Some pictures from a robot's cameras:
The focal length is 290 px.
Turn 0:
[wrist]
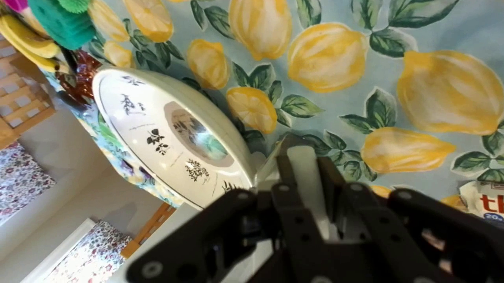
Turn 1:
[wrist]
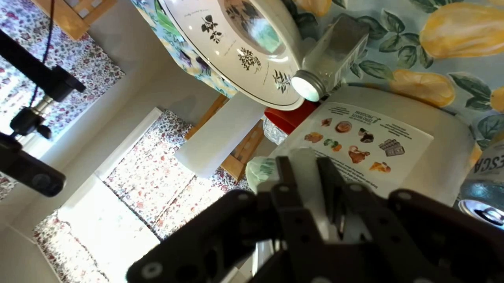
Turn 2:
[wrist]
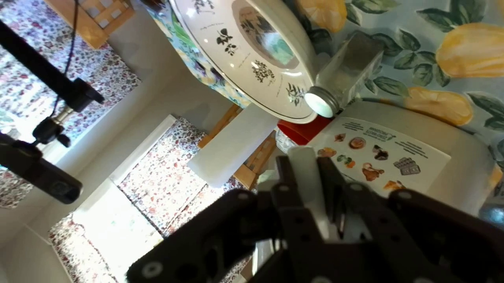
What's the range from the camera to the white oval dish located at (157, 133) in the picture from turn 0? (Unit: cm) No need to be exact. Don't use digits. fifty-seven centimetres
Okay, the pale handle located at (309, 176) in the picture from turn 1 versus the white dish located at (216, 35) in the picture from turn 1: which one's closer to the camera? the pale handle
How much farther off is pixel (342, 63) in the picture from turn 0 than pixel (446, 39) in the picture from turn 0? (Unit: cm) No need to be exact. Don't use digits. six centimetres
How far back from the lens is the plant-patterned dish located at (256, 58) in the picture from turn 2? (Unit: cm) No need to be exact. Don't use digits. fifty-nine centimetres
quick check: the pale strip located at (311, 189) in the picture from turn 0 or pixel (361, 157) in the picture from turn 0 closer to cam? the pale strip located at (311, 189) in the picture from turn 0
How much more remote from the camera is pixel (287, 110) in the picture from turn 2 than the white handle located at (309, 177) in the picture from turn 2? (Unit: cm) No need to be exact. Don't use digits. forty-two centimetres
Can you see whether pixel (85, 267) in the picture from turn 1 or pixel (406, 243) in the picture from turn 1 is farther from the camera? pixel (85, 267) in the picture from turn 1
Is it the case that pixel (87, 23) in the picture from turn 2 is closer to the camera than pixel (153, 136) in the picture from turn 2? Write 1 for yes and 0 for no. 1
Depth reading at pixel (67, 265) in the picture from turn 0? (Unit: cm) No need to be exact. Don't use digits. one hundred seventy-five centimetres
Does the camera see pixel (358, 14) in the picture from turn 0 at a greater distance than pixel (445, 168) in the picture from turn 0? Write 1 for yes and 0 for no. 0
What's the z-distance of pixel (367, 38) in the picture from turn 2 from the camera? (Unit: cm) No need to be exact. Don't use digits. thirty-five centimetres
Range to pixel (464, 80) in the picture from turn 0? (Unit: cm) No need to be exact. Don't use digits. twenty-two centimetres
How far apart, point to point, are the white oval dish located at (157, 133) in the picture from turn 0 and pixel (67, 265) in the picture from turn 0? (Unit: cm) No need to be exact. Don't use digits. one hundred sixty-nine centimetres
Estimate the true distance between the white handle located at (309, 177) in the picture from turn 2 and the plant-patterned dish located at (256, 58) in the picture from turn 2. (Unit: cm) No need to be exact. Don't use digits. forty-eight centimetres
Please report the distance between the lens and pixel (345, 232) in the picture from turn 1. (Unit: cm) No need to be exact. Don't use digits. thirteen centimetres
